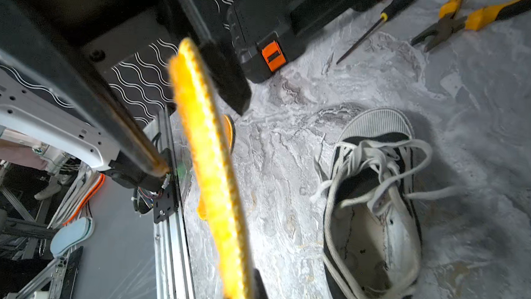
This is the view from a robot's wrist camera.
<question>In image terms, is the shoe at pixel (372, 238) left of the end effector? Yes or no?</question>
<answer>No.</answer>
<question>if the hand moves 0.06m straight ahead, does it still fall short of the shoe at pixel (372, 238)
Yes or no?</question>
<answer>Yes.</answer>
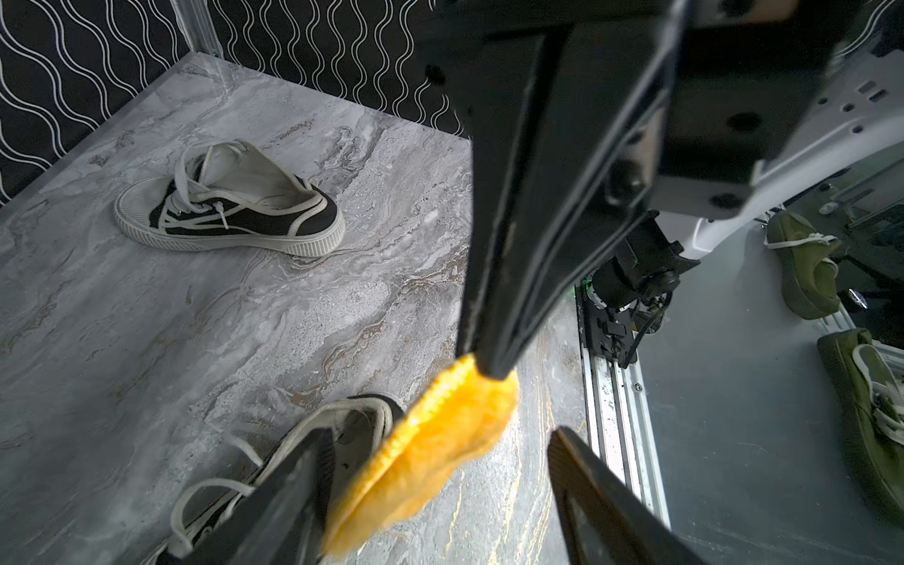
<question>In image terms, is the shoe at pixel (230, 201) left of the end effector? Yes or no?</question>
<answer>Yes.</answer>
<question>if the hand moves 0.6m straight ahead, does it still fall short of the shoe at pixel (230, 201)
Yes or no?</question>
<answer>No.</answer>
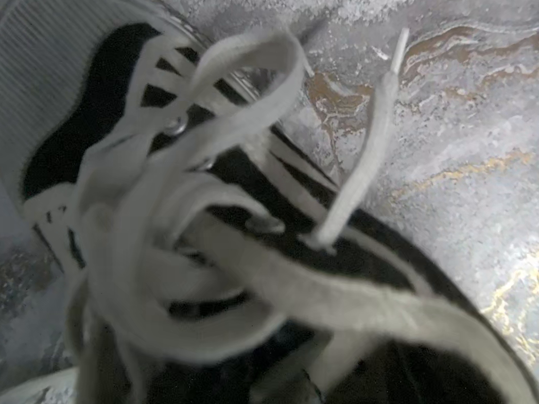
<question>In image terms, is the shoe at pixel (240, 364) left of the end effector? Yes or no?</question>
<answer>Yes.</answer>
